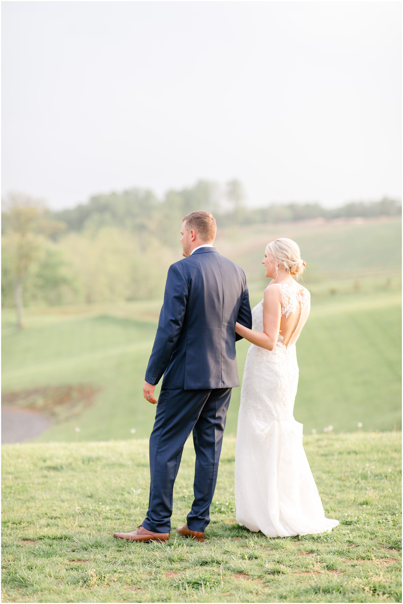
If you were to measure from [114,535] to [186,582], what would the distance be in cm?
165

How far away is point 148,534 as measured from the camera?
708 cm

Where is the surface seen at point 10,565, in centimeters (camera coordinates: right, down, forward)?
(-120, 165, 637)

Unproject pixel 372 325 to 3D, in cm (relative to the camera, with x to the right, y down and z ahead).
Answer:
(977, 135, 5825)

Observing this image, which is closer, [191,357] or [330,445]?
[191,357]

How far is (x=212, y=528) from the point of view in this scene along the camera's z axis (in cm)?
773

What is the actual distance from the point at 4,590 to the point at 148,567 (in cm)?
90

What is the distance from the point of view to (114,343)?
7150cm

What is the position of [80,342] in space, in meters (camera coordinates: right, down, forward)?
(-8.68, 2.90, 72.94)

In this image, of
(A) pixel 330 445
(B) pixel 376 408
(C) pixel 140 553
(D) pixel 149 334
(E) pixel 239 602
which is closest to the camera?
(E) pixel 239 602

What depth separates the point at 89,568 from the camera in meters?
6.19

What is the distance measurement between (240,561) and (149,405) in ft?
134

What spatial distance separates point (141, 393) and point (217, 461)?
4006 centimetres

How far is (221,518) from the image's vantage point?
8.21 meters

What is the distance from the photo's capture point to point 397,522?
7.61 meters

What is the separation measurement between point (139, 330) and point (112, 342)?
88.8 inches

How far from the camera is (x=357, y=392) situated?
4303cm

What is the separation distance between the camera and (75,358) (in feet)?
212

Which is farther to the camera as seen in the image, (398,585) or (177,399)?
(177,399)

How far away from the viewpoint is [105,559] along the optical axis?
645 cm

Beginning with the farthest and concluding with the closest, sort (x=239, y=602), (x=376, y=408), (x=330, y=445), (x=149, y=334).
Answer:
(x=149, y=334) > (x=376, y=408) > (x=330, y=445) > (x=239, y=602)

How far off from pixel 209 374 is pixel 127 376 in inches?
1721

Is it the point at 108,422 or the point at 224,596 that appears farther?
the point at 108,422
